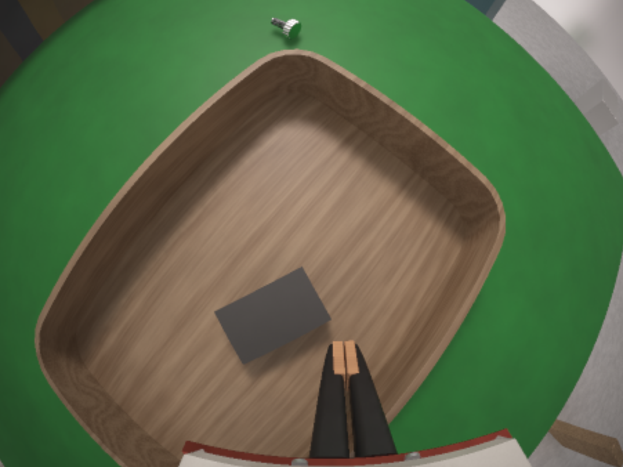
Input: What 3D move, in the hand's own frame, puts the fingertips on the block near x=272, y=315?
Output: Left 39 mm, up 14 mm, forward 13 mm
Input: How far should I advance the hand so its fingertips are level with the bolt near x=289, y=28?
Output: 121 mm
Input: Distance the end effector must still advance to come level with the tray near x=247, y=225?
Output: 52 mm
